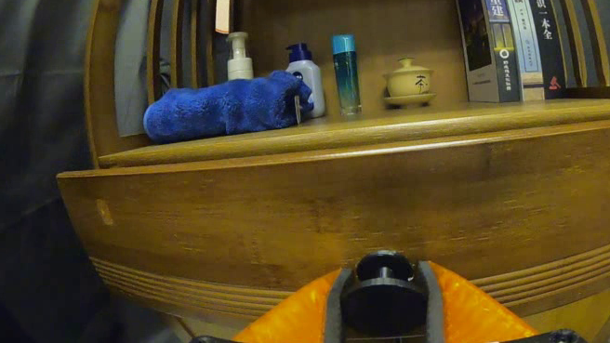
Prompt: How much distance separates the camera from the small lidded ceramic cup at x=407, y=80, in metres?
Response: Approx. 0.431 m

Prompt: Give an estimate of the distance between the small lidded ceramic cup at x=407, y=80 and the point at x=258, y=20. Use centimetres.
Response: Approx. 35.7 cm

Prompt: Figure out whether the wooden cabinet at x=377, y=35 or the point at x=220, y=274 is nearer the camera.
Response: The point at x=220, y=274

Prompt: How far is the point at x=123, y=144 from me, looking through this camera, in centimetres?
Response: Approx. 30.1 cm

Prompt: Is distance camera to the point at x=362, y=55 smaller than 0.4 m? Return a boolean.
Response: False

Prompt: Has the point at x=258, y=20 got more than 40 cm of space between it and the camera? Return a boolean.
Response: True

